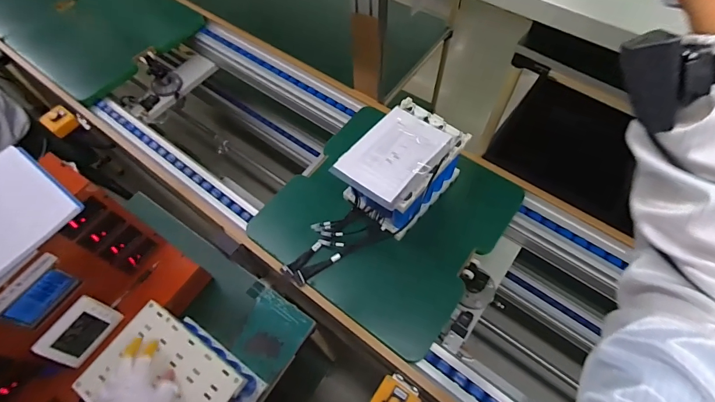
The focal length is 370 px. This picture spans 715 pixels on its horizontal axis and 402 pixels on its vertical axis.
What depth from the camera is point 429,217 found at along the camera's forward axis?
2.883 ft

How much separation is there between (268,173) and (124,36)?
81.5 cm

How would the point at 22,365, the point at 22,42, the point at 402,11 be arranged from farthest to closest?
the point at 22,42 → the point at 402,11 → the point at 22,365

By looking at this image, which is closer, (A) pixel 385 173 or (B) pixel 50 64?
(A) pixel 385 173

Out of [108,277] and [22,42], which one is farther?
[22,42]

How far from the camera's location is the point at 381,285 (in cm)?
81.6

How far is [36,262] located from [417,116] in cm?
75.4

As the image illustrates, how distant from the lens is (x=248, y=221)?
92.6cm

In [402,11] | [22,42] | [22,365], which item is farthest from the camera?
[22,42]

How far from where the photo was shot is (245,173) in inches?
74.26

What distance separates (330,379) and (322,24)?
1778 millimetres

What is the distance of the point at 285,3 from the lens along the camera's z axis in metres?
2.014

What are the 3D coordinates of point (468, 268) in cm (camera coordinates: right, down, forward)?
(24.6, 14.9, 82.8)

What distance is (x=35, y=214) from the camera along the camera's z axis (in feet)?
1.883

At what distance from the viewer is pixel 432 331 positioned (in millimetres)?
772

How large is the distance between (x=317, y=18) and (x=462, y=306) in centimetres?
177.7

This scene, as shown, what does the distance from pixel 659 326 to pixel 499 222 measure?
1.985 feet

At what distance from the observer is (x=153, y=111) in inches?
48.37

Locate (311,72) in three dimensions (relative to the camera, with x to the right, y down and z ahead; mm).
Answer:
(-142, -393, 1144)

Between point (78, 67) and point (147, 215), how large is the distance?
2.870ft

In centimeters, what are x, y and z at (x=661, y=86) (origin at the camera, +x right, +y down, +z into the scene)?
(21.9, -8.3, 27.0)

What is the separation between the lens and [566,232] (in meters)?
0.885

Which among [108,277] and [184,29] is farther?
[184,29]
